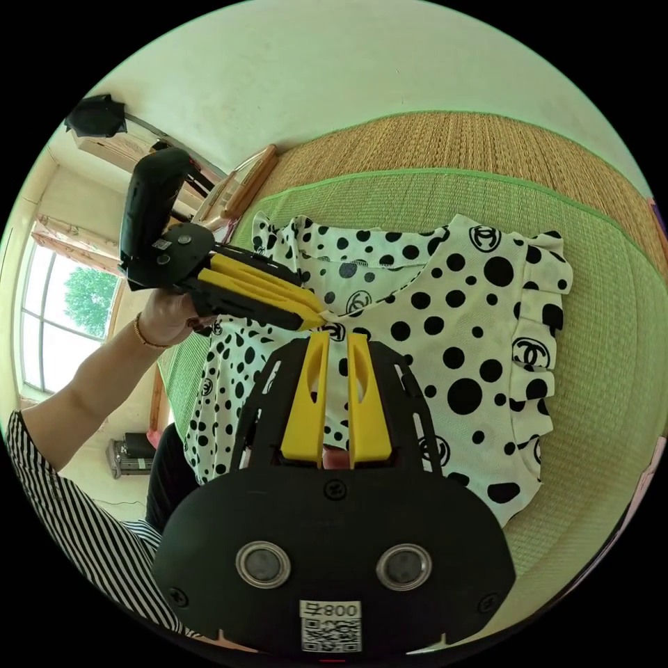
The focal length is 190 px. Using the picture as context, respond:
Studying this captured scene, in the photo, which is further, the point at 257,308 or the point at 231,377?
the point at 231,377

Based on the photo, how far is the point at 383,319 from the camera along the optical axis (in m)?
0.181

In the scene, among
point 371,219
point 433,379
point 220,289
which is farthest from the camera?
point 371,219

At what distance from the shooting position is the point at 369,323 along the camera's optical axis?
18.6cm

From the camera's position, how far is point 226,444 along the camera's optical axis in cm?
25.4

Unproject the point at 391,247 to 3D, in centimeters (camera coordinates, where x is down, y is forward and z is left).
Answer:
(-10.3, 19.8, -6.3)

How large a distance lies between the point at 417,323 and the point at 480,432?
0.107 metres

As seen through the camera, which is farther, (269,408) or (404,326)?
(404,326)

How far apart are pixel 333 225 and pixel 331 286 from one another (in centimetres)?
10.5

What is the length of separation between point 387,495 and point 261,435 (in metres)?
0.046

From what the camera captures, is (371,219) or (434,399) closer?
(434,399)

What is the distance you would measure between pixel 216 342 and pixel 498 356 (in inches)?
16.51

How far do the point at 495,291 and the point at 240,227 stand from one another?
0.579 m

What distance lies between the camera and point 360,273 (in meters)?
0.216

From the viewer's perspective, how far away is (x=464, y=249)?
149 millimetres

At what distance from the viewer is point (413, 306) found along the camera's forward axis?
0.170 meters

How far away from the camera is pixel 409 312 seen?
17.1 cm

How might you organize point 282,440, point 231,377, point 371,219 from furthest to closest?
point 231,377 > point 371,219 > point 282,440

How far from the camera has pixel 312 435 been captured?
0.210 ft

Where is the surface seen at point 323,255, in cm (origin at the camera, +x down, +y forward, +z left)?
(-11.4, 25.0, 1.5)

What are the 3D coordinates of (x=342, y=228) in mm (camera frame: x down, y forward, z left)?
(-156, 249, -11)

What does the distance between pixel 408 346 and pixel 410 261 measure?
9.1 centimetres

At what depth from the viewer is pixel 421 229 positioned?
190mm
